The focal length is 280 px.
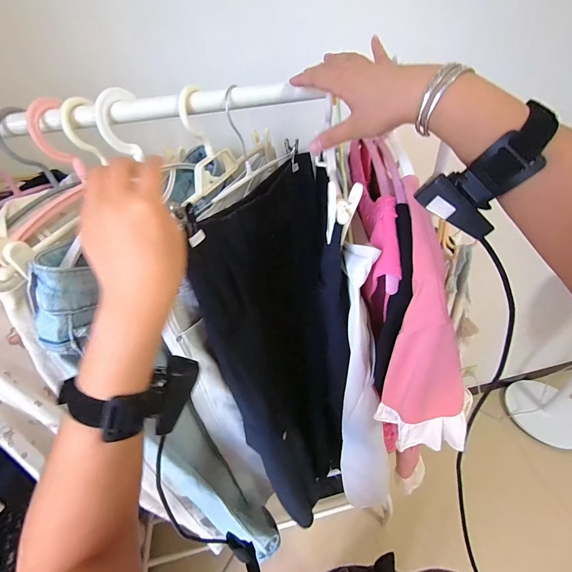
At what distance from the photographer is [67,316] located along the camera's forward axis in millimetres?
266

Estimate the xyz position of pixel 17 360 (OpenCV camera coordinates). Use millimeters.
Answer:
(-286, 80, 297)

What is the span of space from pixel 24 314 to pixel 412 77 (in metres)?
0.42

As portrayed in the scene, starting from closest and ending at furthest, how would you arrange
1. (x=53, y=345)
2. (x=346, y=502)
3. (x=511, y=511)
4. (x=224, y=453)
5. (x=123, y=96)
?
(x=53, y=345)
(x=123, y=96)
(x=224, y=453)
(x=346, y=502)
(x=511, y=511)

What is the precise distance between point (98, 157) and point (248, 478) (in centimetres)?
75.6

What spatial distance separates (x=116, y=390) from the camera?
216 mm

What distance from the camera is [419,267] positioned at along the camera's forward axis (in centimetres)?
29.6

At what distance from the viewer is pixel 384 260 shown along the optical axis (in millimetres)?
311

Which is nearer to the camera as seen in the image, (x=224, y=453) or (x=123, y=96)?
(x=123, y=96)

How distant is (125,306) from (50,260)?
0.415 feet

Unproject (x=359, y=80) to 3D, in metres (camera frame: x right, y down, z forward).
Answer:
(0.069, -0.193, 0.262)

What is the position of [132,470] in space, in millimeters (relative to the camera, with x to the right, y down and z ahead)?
(-135, 162, 246)

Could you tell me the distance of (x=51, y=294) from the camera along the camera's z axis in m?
0.26

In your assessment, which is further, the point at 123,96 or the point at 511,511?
the point at 511,511

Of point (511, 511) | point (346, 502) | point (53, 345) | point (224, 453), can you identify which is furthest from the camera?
point (511, 511)

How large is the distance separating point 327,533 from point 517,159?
1386mm

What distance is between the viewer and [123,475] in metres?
0.24

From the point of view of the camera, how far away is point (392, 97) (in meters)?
0.24

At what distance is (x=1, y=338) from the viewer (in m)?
0.28

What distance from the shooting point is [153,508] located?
561mm

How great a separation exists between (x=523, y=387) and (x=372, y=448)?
1.45 meters

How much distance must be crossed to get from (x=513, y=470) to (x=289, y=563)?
1143 mm
